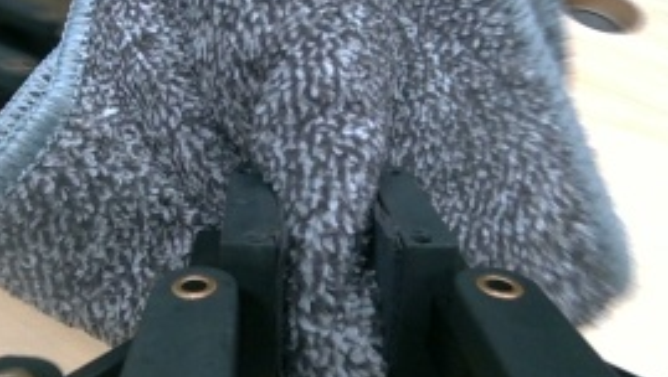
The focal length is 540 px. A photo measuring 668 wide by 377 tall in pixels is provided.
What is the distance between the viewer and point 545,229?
0.355 feet

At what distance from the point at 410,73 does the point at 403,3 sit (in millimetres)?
13

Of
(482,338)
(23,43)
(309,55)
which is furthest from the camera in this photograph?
(23,43)

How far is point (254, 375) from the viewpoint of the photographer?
79 mm

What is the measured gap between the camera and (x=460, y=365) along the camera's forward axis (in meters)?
0.07

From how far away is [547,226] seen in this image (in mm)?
108

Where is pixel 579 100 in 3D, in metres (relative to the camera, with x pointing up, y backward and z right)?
(0.048, -0.307, 0.131)

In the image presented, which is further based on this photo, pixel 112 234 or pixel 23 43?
pixel 23 43

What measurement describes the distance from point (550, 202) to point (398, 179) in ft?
0.11

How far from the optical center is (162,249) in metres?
0.09

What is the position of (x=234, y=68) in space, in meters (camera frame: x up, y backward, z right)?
(0.020, -0.090, -0.017)

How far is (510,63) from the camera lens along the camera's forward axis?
108 millimetres

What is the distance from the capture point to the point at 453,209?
109 millimetres

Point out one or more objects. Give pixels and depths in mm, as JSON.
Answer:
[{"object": "grey terry cloth", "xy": [326, 55], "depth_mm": 87}]

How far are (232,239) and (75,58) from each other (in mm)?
44

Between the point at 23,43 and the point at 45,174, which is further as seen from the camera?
the point at 23,43

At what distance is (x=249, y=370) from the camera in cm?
7.8

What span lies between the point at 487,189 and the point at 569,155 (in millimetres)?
17
